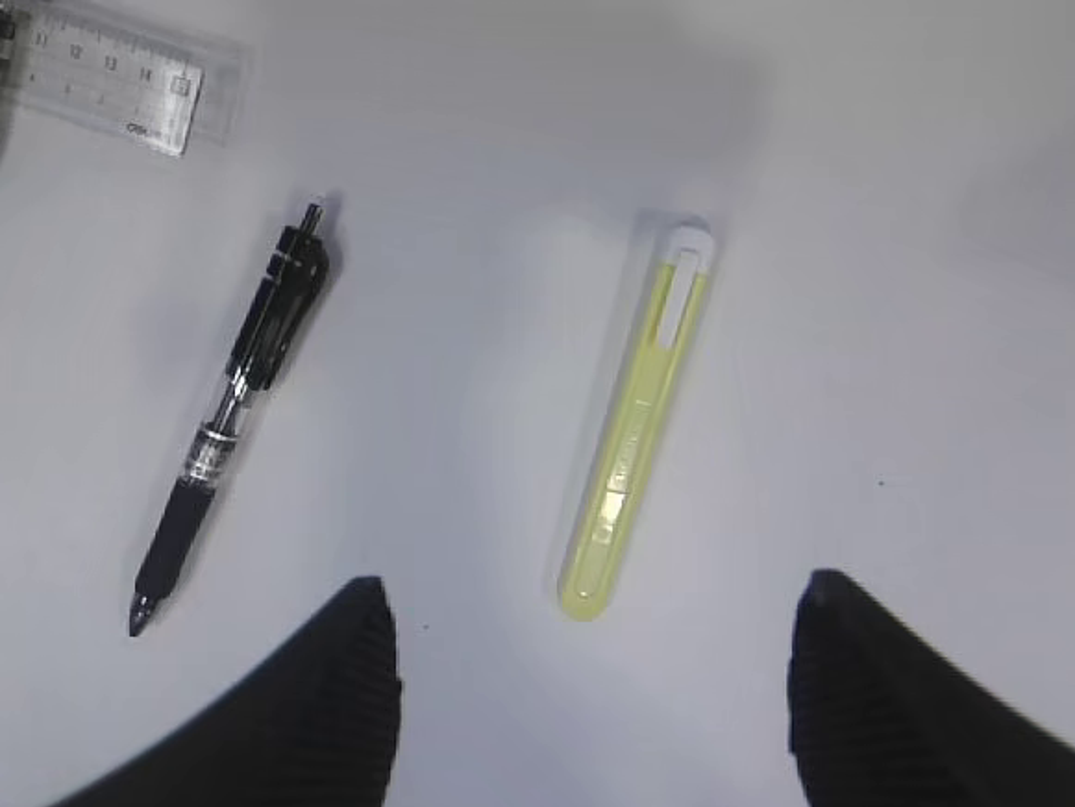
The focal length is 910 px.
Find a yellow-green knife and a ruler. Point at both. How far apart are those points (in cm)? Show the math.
Yellow-green knife: pixel (648, 380), depth ≈ 27.5 cm
Ruler: pixel (93, 65), depth ≈ 26.0 cm
Difference across the image ≈ 18.2 cm
Depth difference = 27.5 - 26.0 = 1.5 cm
Distance = √(difference across the image² + depth difference²) = √(18.2² + 1.5²) = 18.3 cm
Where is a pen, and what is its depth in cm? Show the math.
Location: (298, 269)
Opposite edges: (146, 625), (321, 215)
Apparent size = √((321 - 146)² + (625 - 215)²) = 446 px
Actual size ≈ 14.0 cm
Depth = focal length · actual size / apparent size = 910 · 14.0 / 446 = 28.6 cm
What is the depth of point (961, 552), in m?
0.294
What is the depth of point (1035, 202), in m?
0.275
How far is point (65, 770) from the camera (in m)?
0.304
